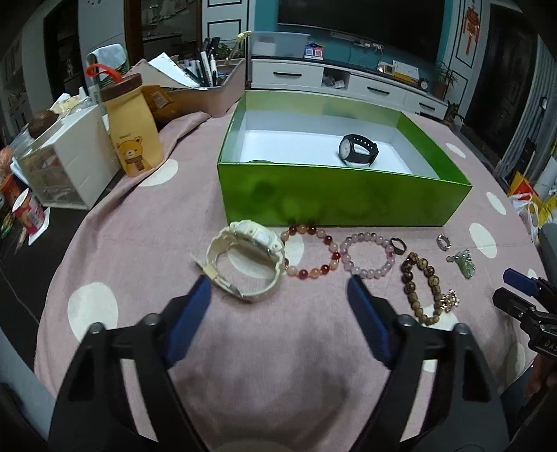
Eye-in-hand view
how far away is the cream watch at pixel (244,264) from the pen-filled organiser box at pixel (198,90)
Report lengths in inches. ~13.3 in
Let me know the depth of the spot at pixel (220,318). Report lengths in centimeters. ~15.2 cm
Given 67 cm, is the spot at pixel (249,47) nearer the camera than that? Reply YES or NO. NO
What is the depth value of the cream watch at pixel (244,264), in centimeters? ~18.5 cm
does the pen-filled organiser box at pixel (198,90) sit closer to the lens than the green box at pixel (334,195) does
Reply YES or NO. NO
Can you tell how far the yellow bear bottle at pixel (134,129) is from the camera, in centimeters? ~21.4 cm
